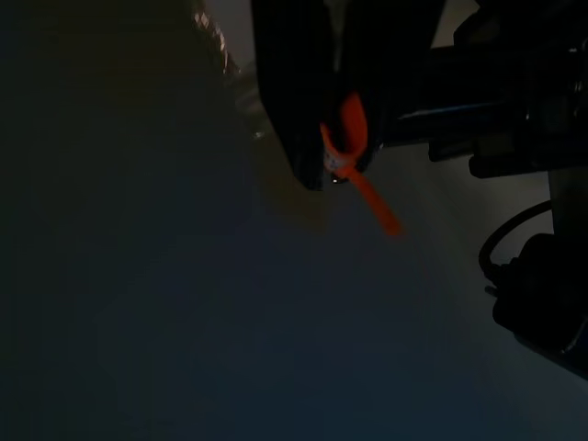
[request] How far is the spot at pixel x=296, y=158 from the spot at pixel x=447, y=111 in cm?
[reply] around 4.9cm
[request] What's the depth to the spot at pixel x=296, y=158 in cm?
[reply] around 8.1cm
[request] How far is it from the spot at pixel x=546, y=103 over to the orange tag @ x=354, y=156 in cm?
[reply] around 6.3cm
